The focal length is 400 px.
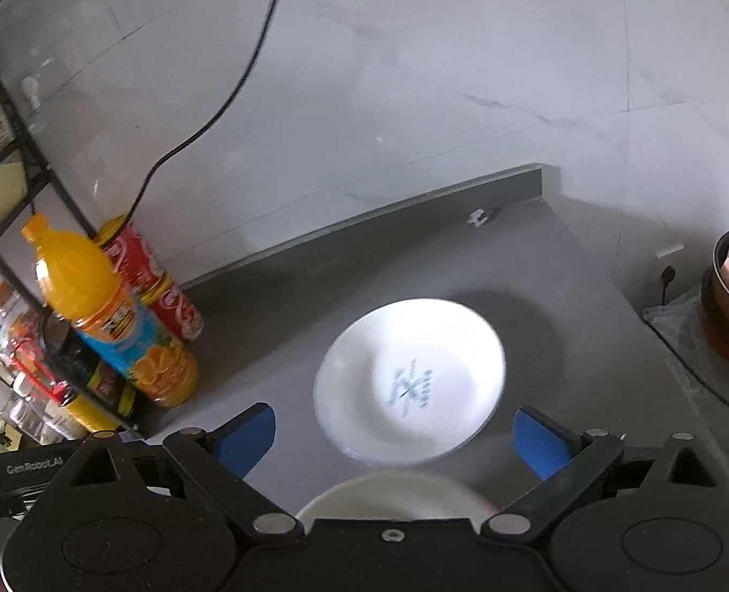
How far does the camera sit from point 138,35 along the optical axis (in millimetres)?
328

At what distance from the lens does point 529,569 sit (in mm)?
43

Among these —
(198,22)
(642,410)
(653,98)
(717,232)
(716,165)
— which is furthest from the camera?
(717,232)

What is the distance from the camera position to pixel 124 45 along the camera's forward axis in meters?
0.33

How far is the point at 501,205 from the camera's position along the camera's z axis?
20.70 inches

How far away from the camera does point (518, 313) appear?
40.6 cm

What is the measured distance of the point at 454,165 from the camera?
49.8 cm

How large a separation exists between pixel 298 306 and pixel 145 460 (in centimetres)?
44.9

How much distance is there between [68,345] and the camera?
39.2cm

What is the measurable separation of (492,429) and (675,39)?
0.61 metres

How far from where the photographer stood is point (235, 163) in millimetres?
460

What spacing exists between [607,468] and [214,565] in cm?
7.6

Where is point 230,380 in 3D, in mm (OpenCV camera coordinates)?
(-168, 104, 473)

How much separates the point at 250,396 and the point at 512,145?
1.503 ft

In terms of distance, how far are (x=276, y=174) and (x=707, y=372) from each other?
728 mm

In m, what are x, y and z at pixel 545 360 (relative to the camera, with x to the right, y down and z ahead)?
(0.174, 0.062, 0.356)

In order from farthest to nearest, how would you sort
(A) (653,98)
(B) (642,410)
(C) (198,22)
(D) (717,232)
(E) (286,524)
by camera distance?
(D) (717,232) > (A) (653,98) > (C) (198,22) > (B) (642,410) > (E) (286,524)

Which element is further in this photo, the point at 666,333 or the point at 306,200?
the point at 666,333

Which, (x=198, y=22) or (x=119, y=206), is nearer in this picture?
(x=198, y=22)

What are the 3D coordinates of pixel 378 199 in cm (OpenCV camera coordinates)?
(1.8, -12.7, 52.1)

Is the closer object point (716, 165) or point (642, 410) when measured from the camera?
point (642, 410)

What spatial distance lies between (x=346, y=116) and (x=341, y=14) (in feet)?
0.41

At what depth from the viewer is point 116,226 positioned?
0.44 m
